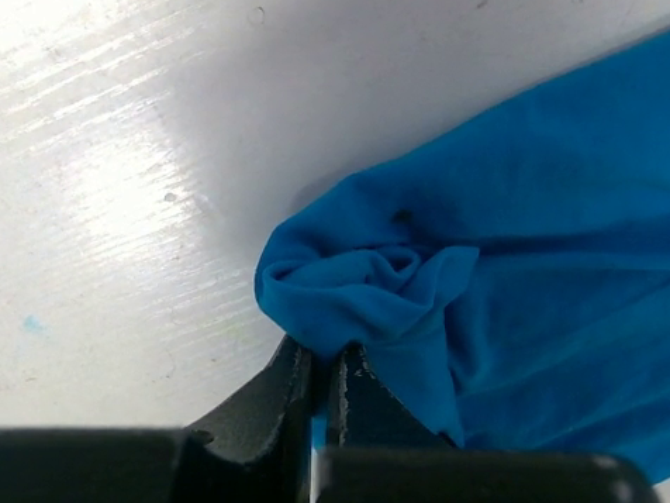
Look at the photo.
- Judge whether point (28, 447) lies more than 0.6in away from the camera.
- Yes.
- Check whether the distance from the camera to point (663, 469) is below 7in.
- No.
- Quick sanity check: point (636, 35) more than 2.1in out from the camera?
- Yes.
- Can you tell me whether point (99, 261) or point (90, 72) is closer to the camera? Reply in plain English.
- I'd say point (90, 72).
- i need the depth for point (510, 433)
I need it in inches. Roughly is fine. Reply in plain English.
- Depth: 8in.
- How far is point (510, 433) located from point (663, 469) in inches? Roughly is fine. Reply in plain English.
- My estimate is 3in.
